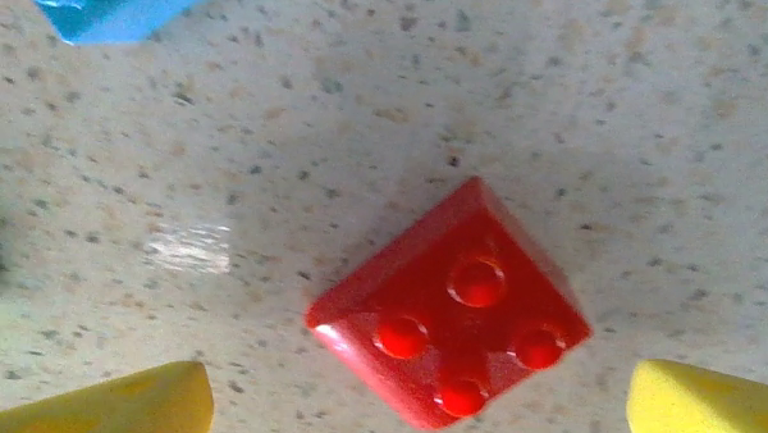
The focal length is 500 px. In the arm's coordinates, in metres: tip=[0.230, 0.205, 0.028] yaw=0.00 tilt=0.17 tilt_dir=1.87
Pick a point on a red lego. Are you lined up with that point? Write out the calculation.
Red lego: at (458, 309)
Spot straight below the gripper: (418, 386)
Gap right in the image ≈ 0.007 m
Gap up in the image ≈ 0.018 m
Image right, in the arm's axes = (cos(yaw), sin(yaw)) = (cos(0.00), sin(0.00)) = (1.000, 0.000)
Image up, in the arm's axes = (-sin(yaw), cos(yaw)) = (0.000, 1.000)
Move = gap right * image right + gap up * image up = 0.007 * (1.000, 0.000) + 0.018 * (0.000, 1.000) = (0.007, 0.018) m
Target = tip + move = (0.230, 0.205) + (0.007, 0.018) = (0.237, 0.223) m
Length of the move = sqrt(0.007^2 + 0.018^2) = 0.019 m
Lined up (within 0.02 m)? 0.019 < 0.02, so yes
